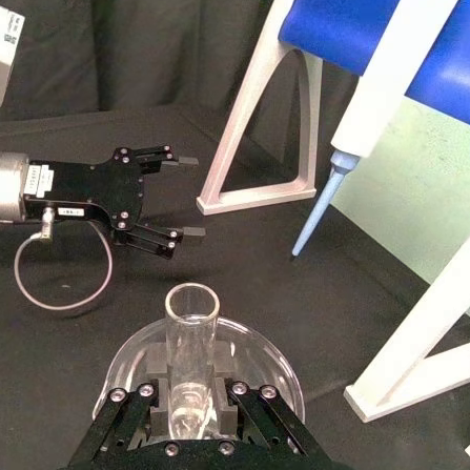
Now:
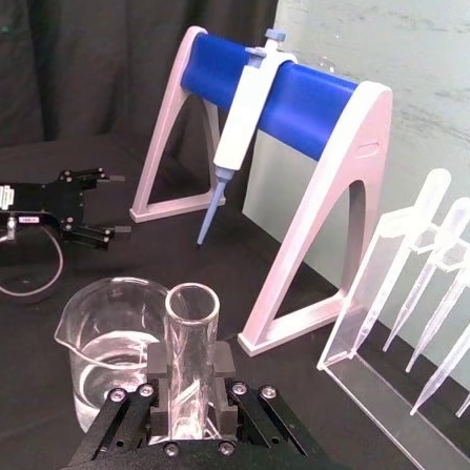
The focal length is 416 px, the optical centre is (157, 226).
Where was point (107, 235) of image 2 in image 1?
[173, 238]
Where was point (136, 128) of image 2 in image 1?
[204, 99]
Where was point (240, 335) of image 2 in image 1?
[348, 389]
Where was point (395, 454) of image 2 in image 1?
out of view
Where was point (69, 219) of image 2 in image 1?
[124, 214]
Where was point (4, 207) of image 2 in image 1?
[40, 194]
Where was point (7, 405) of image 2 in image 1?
[30, 465]
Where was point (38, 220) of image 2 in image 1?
[83, 213]
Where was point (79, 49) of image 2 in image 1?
[143, 1]
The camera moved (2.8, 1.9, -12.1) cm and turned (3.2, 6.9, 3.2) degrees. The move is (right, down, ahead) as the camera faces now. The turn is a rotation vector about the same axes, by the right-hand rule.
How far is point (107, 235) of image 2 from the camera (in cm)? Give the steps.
Same point in image 1: (173, 238)
Lens distortion: small
Corrected for the turn = (173, 238) rotated by (-3.2, -6.9, -3.2) degrees = (124, 262)
Shift in y = 262 - 235 = 27 px
Pixels from centre = 262 - 226 = 36 px
Depth = (focal length * move down - pixels from centre * move ahead) / shift = (416 * 1.9 - 36 * (-12.1)) / 27 = (790.4 - (-435.6)) / 27 = 1226 / 27 = 45.4 cm
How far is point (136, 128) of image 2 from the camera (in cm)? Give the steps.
Same point in image 1: (204, 99)
Lens distortion: small
Corrected for the turn = (204, 99) rotated by (-3.2, -6.9, -3.2) degrees = (147, 124)
Shift in x = 147 - 136 = 11 px
Pixels from centre = 147 - 157 = -10 px
Depth = (focal length * move right - pixels from centre * move ahead) / shift = (416 * 2.8 - (-10) * (-12.1)) / 11 = (1164.8 - 121) / 11 = 1043.8 / 11 = 94.9 cm
